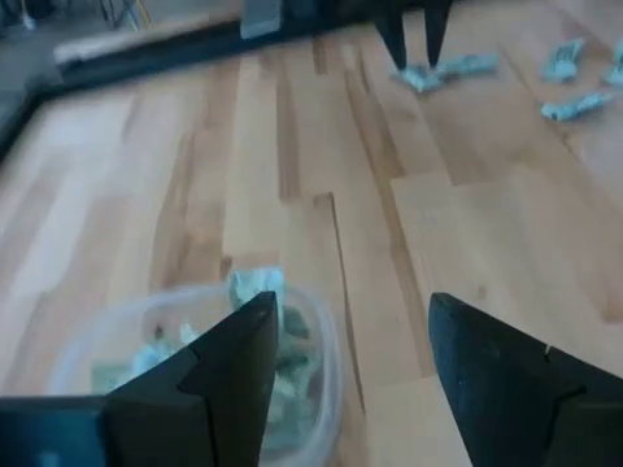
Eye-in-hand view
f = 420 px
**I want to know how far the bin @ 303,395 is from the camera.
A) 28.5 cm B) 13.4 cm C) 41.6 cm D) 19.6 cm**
D

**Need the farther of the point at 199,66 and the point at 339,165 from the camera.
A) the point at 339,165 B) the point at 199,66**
B

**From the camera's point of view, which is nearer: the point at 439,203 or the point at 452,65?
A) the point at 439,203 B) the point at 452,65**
A

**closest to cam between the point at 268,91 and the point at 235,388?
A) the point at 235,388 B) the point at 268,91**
A

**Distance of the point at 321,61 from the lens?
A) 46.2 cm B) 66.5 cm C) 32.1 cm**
A

